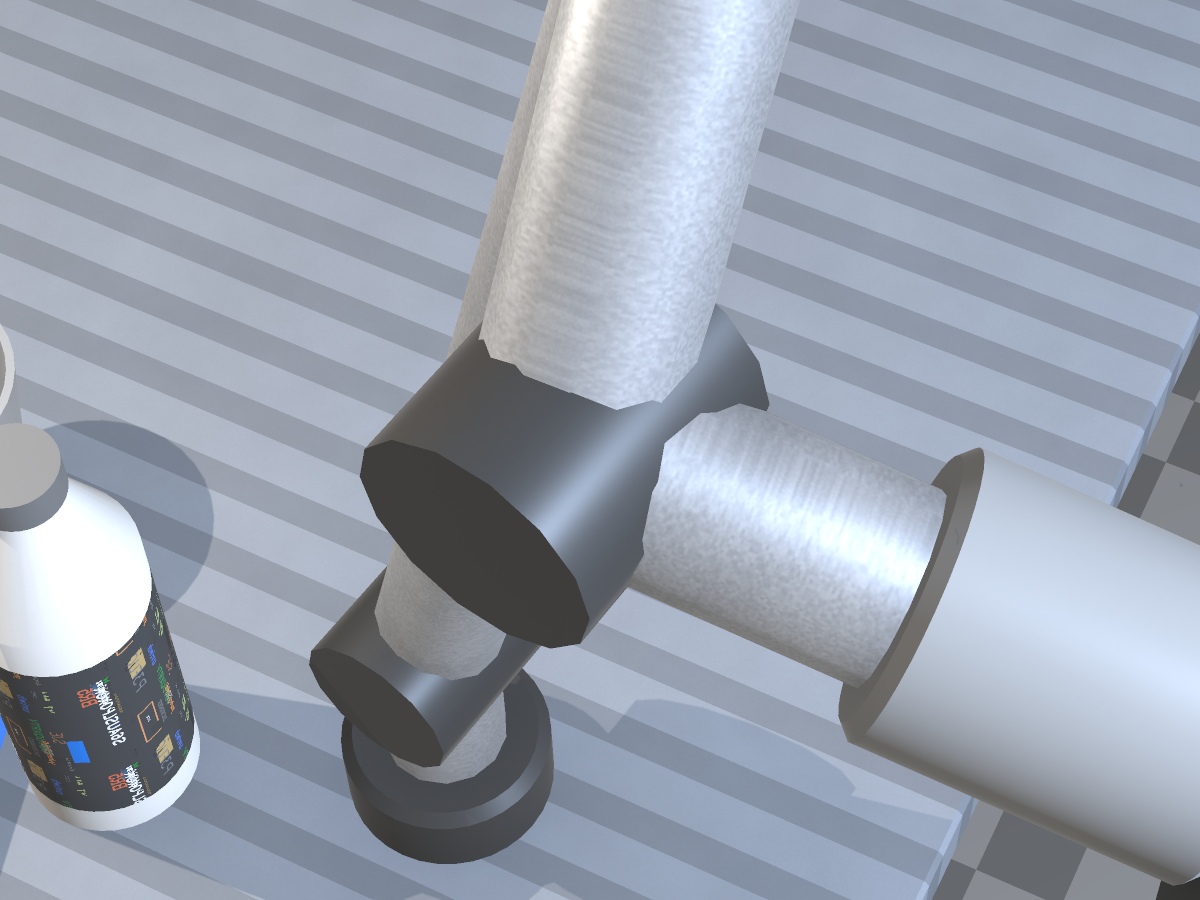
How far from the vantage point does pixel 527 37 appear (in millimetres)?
1149

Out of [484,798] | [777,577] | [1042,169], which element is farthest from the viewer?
[1042,169]

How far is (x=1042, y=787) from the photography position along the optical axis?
0.513m

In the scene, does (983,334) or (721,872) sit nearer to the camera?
(721,872)

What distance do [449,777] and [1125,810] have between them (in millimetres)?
435

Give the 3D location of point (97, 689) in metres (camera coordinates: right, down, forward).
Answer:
(-0.158, 0.075, 0.876)

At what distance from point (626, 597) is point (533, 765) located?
9.6 centimetres

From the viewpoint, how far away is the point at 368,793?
92.3 centimetres

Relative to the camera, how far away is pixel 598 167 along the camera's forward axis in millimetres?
490

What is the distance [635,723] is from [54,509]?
0.242 m

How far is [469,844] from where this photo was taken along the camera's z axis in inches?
36.56

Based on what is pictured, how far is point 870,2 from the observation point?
1.156 meters

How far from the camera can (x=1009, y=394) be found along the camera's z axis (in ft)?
3.430

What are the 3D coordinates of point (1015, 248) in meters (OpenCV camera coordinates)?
(0.162, -0.079, 1.084)

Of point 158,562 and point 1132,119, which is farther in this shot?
point 1132,119

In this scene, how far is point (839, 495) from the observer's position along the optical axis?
51.5 centimetres

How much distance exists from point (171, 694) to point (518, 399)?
1.453 feet

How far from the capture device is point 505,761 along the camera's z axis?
0.926 metres

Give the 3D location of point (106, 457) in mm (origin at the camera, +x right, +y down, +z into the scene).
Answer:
(-184, 3, 1038)

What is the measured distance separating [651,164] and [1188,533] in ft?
4.498

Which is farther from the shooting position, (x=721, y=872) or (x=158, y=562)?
(x=158, y=562)

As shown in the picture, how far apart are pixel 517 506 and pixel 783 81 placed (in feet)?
2.180

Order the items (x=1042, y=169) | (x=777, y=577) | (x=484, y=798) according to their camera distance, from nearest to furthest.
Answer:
(x=777, y=577)
(x=484, y=798)
(x=1042, y=169)
